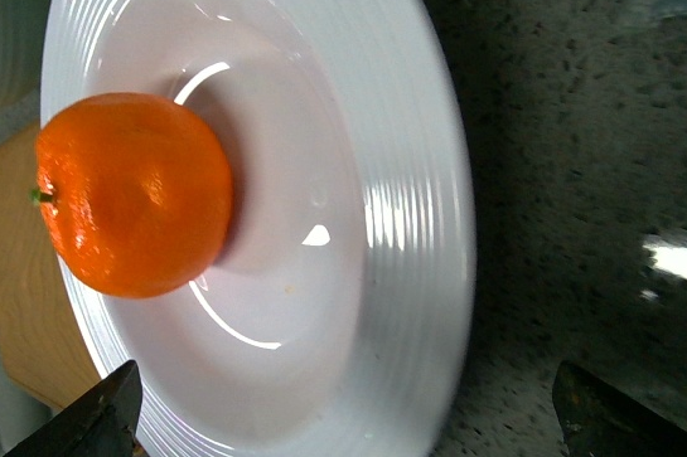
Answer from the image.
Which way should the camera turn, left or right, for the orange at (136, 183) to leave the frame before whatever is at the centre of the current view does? Right
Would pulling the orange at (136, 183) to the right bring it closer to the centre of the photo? Yes
